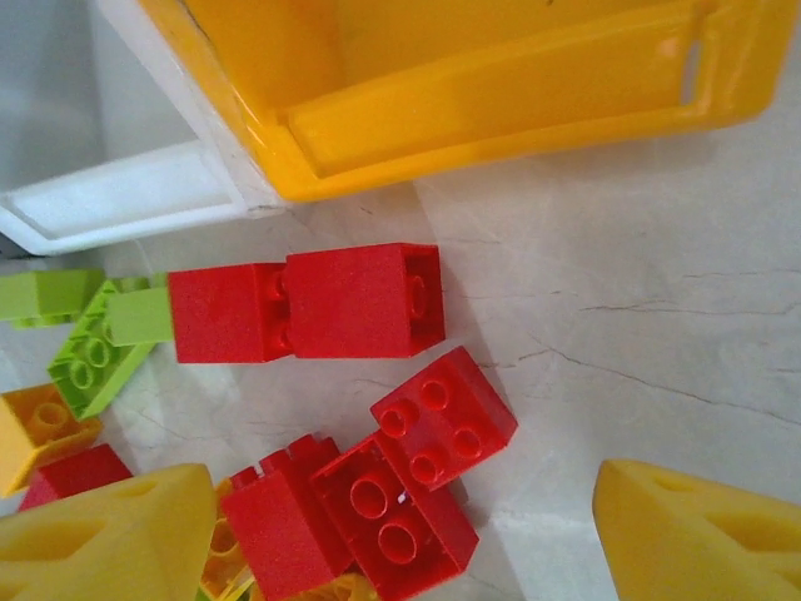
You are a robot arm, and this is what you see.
Q: From the gripper's perspective, how far above or below its aim is the orange bin at (346, 94)?
1. up 65 millimetres
2. down 65 millimetres
A: 1
Q: From the gripper's perspective, how far above or below its aim is the red block at (368, 301)? No need to be exact.
A: up 12 millimetres
Q: In this picture, how far from the camera is the red lego at (229, 309)?
1. 309 millimetres
2. 158 millimetres
A: 2
Q: Identify whether the orange bin at (346, 94) is left or right of the gripper in the image.
1. left
2. right
A: 1
Q: By how much, and which way, is the red lego at (229, 309) off to the side of the gripper?
1. right 55 millimetres
2. left 55 millimetres
A: 2
Q: What's the depth of the red block at (368, 301) in this frame?
1. 138 millimetres
2. 85 millimetres
A: 1
